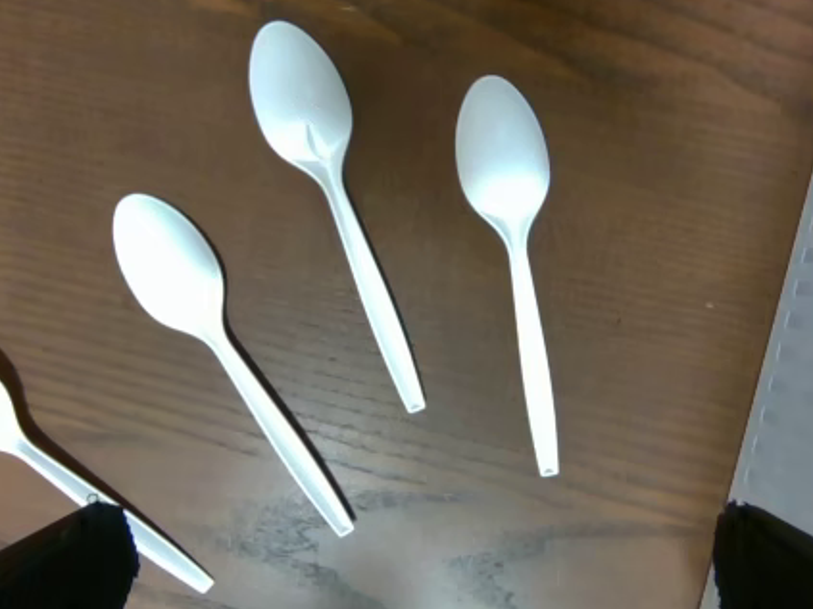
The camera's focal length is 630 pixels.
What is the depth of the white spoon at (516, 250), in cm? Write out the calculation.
Actual size ~ 16.9 cm
Opposite edges: (488, 76), (554, 473)
Apparent size = sqrt((554 - 488)**2 + (473 - 76)**2) = 402 px
Depth = focal length * actual size / apparent size = 630 * 16.9 / 402 = 26.5 cm
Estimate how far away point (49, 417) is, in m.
0.267
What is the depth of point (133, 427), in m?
0.268
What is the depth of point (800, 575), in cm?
7.4
